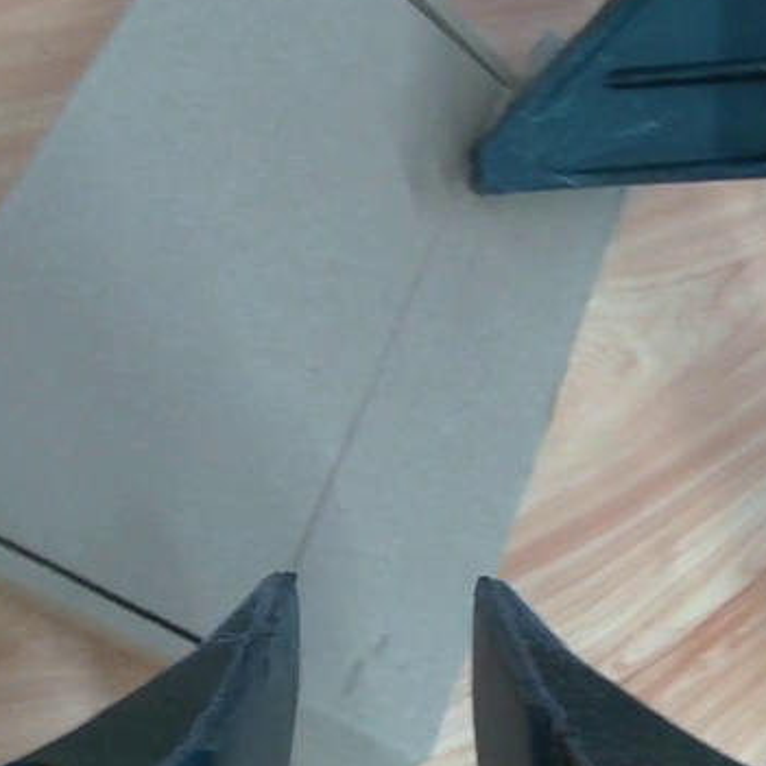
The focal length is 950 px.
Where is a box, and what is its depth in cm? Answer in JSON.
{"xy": [217, 391], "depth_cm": 20.1}
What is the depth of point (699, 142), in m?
0.222
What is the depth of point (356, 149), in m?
0.228
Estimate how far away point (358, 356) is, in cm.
22.1
